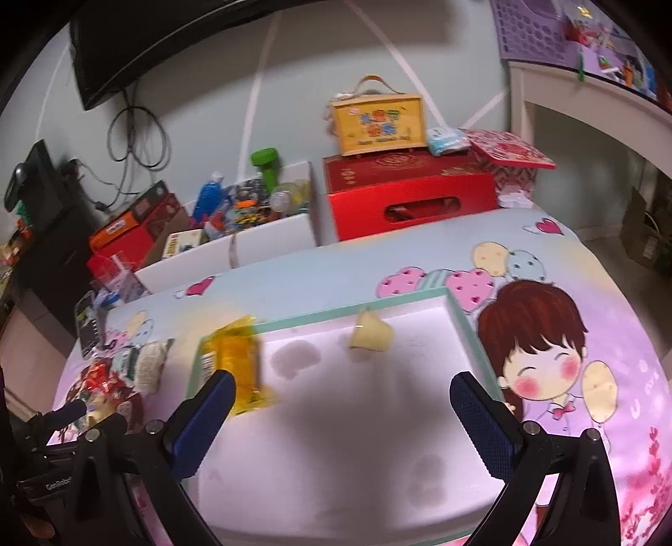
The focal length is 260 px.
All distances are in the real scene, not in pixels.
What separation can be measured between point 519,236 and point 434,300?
192 millimetres

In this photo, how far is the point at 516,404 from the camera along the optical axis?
181 mm

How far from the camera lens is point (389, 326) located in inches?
9.70

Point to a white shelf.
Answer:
(588,101)

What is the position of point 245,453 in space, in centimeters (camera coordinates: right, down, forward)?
(-9.3, 15.2, 20.5)

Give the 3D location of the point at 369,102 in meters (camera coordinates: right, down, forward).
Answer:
(0.062, -0.416, 0.437)

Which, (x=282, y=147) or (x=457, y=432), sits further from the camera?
(x=282, y=147)

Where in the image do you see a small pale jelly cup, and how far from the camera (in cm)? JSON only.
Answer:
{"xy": [372, 334], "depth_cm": 24.0}

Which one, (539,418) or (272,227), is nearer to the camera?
(539,418)

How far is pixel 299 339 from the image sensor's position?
0.287 meters

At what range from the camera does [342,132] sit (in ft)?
1.605

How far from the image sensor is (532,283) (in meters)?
0.253

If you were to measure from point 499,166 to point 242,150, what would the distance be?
25.40 inches

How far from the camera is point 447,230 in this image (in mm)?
365

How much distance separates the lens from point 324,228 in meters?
0.534

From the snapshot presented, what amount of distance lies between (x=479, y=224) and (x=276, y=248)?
1.123 feet

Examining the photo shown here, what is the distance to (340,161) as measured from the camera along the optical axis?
0.548 m

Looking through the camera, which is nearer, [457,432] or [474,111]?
[457,432]

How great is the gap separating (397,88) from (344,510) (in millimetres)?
787

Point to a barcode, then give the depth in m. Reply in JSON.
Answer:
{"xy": [208, 364], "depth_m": 0.227}
